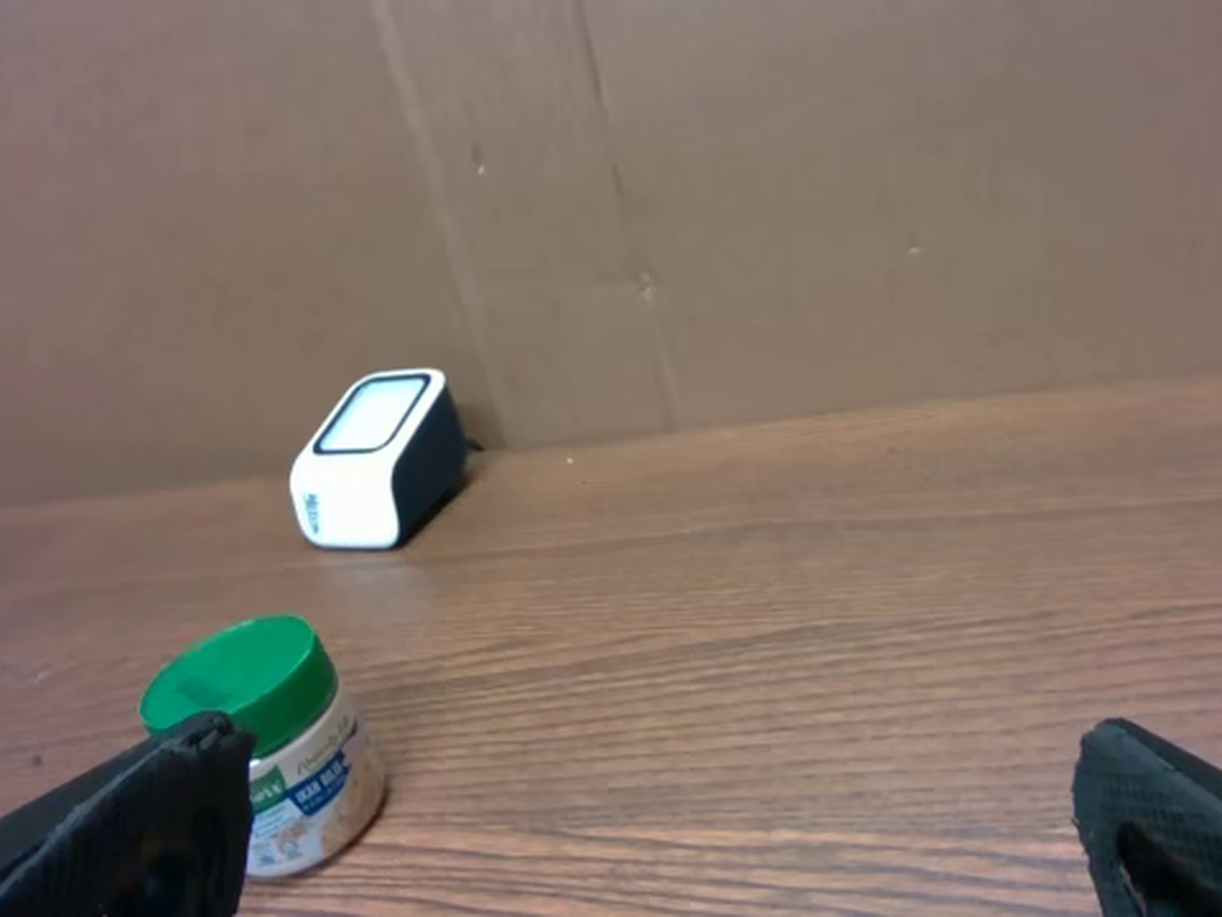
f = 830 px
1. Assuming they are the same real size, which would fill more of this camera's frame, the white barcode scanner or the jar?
the jar
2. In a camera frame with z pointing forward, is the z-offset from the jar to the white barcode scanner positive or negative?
positive
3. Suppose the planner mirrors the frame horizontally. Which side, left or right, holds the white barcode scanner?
right
